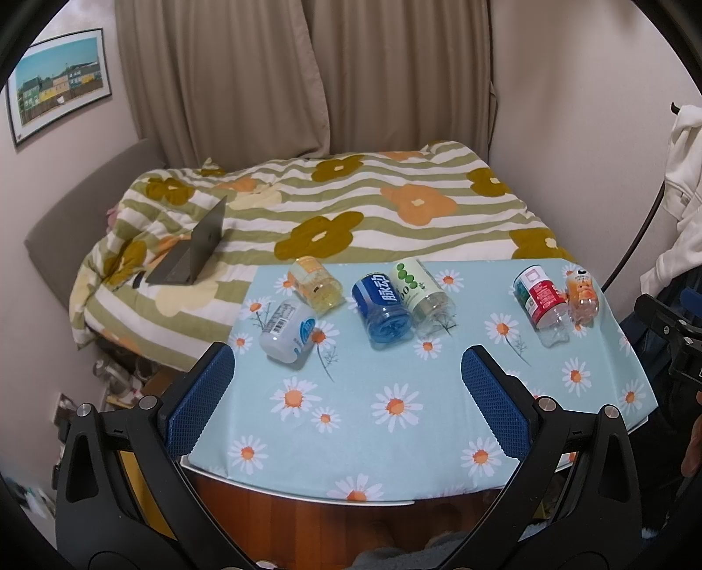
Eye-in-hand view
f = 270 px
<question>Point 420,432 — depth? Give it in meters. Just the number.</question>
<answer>0.277</answer>
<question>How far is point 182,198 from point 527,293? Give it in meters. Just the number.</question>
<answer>1.276</answer>
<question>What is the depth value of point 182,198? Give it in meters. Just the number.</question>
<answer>1.022</answer>
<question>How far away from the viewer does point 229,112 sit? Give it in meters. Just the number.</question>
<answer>1.298</answer>
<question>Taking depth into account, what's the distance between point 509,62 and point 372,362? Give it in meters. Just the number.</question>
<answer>1.516</answer>
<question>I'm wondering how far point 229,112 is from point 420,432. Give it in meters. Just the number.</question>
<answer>1.713</answer>
